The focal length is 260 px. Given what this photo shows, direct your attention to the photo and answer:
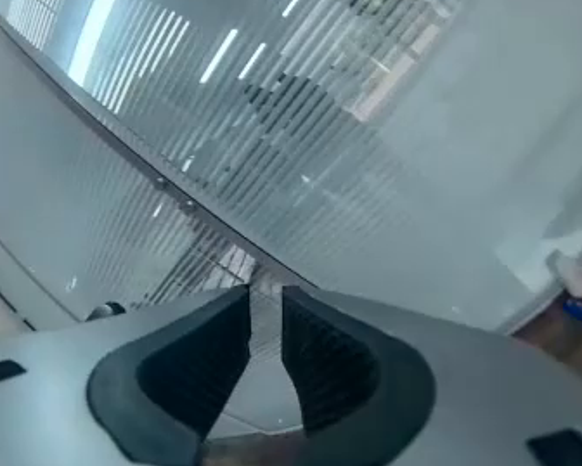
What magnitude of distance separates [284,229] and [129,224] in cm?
44.1

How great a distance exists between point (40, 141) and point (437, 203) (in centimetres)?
110.7

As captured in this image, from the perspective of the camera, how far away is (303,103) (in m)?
0.458

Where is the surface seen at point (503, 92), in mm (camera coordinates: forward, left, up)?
(407, -444, 249)

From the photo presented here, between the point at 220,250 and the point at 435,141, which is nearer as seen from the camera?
the point at 435,141

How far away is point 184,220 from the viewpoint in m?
0.632

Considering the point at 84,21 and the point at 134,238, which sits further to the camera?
the point at 134,238

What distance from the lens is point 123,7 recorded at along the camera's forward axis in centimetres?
35.7

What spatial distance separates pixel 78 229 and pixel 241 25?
80.2cm

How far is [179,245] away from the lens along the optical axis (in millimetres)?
678

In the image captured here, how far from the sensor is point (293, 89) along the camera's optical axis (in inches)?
17.50

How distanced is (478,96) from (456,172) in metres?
0.164

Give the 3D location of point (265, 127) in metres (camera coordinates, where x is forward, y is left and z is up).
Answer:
(0.491, 0.049, 0.210)

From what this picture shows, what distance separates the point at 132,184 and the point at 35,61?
0.489 meters

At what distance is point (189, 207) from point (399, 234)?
50.0cm

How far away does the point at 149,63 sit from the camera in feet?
1.410

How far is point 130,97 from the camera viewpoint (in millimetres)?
476

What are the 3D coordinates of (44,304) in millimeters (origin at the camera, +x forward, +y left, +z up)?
(1056, 1234, -460)

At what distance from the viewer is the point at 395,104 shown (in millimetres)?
445

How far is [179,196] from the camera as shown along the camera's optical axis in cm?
59.5

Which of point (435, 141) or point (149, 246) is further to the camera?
point (149, 246)
